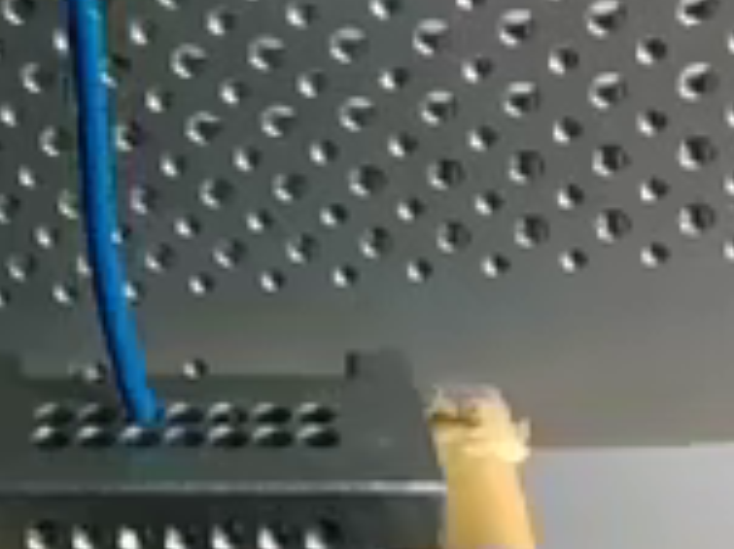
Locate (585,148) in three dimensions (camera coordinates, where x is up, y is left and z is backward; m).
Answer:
(0.032, -0.054, -0.375)

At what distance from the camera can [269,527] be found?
10.9 cm

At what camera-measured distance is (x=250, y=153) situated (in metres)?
0.384

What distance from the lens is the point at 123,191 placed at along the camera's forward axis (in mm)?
388

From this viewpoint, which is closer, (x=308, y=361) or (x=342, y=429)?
(x=342, y=429)

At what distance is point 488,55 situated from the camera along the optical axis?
1.184ft

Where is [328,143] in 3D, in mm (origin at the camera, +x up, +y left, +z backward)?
(34, 10, -380)

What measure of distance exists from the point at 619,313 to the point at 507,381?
0.037 meters

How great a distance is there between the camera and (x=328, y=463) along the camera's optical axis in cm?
11.1

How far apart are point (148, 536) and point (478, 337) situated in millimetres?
305

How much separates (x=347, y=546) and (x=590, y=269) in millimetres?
292

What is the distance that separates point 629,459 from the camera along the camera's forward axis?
0.433m

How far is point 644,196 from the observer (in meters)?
0.384

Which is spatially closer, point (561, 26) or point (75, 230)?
point (561, 26)

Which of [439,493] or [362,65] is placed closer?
[439,493]

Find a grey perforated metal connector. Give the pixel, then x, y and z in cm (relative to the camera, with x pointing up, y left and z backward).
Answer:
(279, 493), at (-1.6, 0.6, -10.8)

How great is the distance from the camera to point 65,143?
376mm

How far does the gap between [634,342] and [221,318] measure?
4.41 inches
